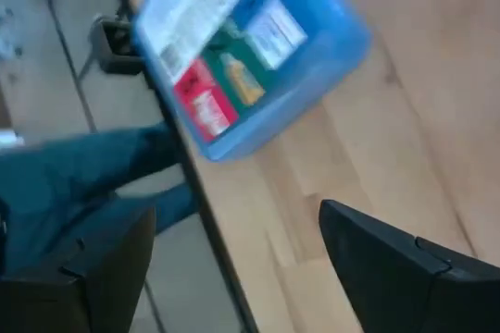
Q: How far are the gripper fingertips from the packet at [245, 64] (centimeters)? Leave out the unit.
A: 11.1
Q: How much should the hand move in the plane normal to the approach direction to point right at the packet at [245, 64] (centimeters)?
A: right 0.6, then up 4.9
